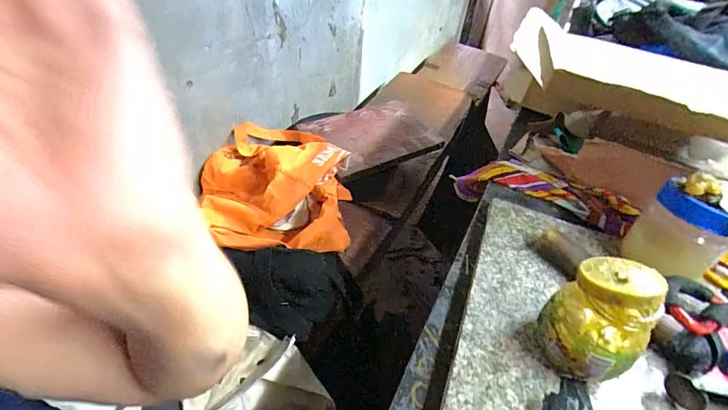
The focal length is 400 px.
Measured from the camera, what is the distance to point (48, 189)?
4.26 inches

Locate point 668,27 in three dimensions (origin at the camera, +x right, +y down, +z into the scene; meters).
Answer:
(0.439, -0.255, 0.569)

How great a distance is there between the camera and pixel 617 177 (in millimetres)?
481

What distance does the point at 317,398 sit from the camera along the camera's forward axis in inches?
22.20

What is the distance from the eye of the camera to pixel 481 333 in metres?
0.354

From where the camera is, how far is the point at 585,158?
49.4cm

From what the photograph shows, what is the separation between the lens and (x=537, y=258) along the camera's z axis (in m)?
0.427

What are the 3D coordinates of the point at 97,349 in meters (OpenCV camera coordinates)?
(-0.157, 0.085, 0.233)

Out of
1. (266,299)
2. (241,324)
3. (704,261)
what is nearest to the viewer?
(241,324)

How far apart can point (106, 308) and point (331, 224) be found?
48.3 cm

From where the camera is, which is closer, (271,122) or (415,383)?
(415,383)

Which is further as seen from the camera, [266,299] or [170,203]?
[266,299]

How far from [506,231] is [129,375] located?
14.89 inches

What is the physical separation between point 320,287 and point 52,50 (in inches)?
18.42

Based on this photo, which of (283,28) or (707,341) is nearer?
(707,341)

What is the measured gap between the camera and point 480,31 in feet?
8.322

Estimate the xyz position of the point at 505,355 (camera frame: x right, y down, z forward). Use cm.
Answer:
(12.2, 13.0, 34.1)

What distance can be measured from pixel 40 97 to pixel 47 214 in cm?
3.3

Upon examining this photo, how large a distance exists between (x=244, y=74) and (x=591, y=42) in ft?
2.012

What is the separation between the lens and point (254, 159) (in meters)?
0.756

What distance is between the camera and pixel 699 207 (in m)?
0.361

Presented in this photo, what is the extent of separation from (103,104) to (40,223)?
0.123 feet

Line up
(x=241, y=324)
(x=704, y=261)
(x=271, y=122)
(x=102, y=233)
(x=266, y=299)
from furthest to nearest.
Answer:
(x=271, y=122) → (x=266, y=299) → (x=704, y=261) → (x=241, y=324) → (x=102, y=233)
